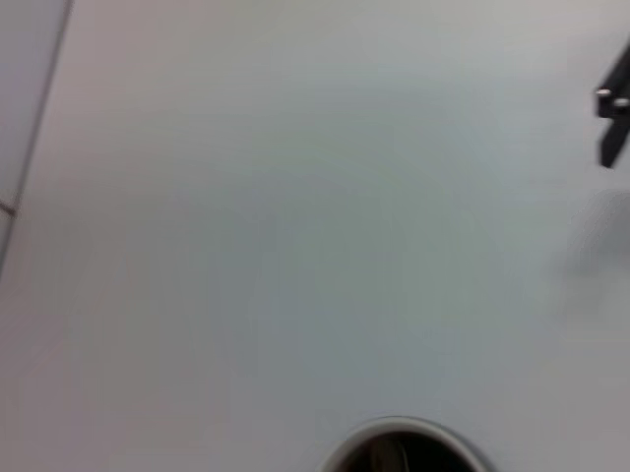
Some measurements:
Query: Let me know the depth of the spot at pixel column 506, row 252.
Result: In this image, the depth of the spot at pixel column 506, row 252 is roughly 35.7 cm.
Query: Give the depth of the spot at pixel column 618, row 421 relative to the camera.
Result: The distance between the lens and the spot at pixel column 618, row 421 is 30.5 cm.
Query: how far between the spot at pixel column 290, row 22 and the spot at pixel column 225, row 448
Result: Between the spot at pixel column 290, row 22 and the spot at pixel column 225, row 448, the distance is 33.1 cm.
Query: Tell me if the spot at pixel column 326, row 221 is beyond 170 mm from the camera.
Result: yes
